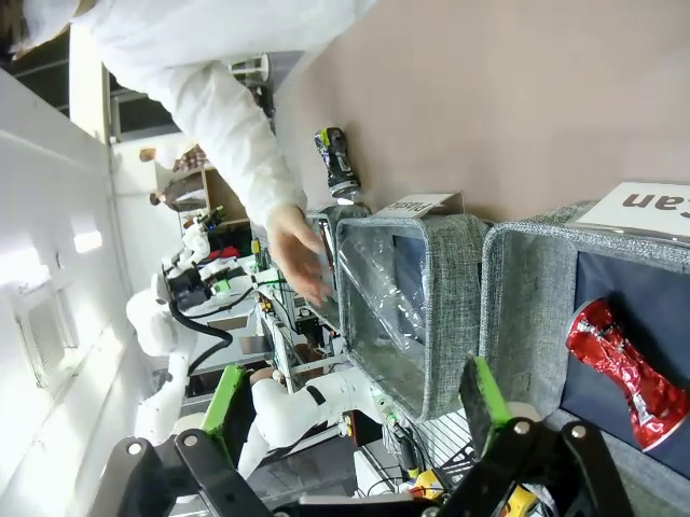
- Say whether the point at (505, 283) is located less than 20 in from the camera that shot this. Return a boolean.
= True
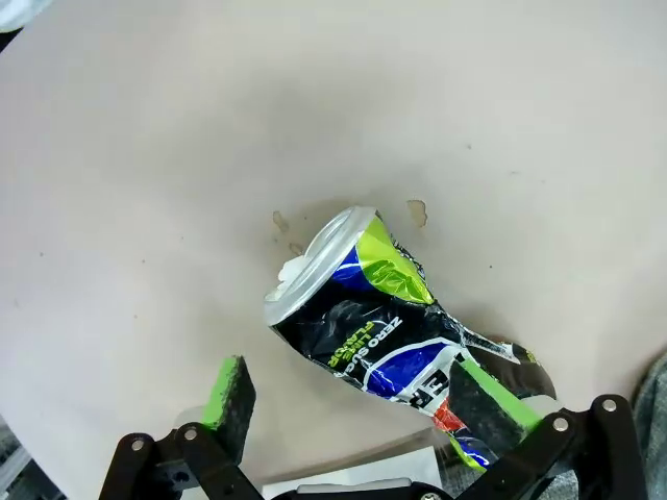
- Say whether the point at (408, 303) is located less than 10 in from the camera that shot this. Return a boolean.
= True
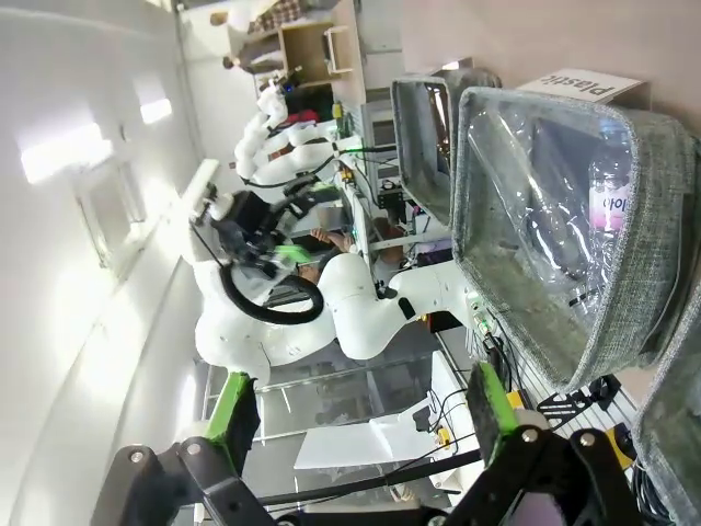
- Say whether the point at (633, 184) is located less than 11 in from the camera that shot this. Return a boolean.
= True
